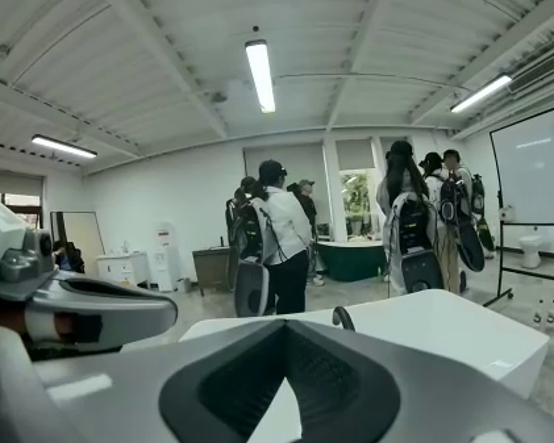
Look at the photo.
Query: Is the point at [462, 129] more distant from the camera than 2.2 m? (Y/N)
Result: Y.
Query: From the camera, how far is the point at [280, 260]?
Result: 1.33 m.
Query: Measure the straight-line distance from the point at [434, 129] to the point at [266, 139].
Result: 3.50 m.
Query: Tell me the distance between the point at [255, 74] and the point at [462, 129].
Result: 4.18 m.
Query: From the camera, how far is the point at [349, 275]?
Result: 2.81 m.
